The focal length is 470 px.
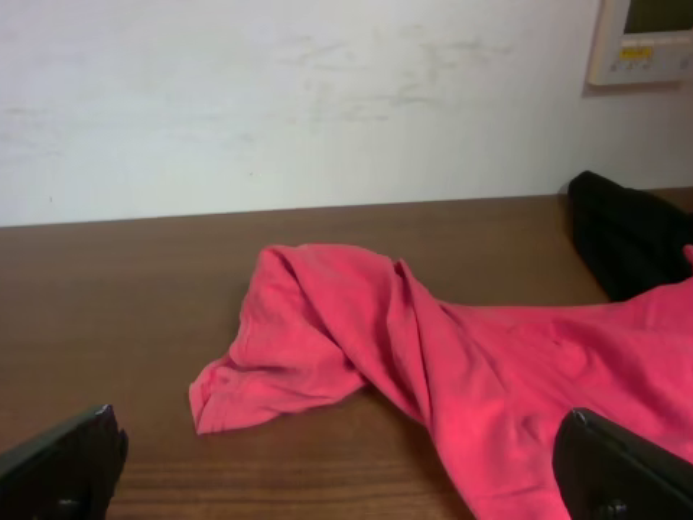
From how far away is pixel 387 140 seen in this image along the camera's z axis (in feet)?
1.94

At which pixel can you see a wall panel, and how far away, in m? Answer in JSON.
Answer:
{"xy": [667, 35], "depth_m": 0.537}

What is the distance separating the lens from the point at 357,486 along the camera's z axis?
0.27 meters

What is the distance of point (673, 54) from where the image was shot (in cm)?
54.9

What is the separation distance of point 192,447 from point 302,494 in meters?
0.08

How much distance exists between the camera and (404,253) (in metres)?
0.51

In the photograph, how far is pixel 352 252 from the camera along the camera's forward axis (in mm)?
386

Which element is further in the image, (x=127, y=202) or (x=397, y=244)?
(x=127, y=202)

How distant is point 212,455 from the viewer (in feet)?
0.95

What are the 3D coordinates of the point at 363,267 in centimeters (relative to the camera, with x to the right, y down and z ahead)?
(1.3, 0.6, 37.3)

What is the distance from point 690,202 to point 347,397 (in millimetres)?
544

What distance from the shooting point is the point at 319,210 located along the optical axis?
2.028 ft

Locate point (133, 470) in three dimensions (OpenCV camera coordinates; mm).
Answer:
(-130, 128, 282)

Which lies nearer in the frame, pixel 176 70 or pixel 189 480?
pixel 189 480

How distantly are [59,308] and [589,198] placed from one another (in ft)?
1.91

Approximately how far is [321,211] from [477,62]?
25.9 cm

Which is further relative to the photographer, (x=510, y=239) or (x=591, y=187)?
(x=591, y=187)

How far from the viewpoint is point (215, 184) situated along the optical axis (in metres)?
0.60
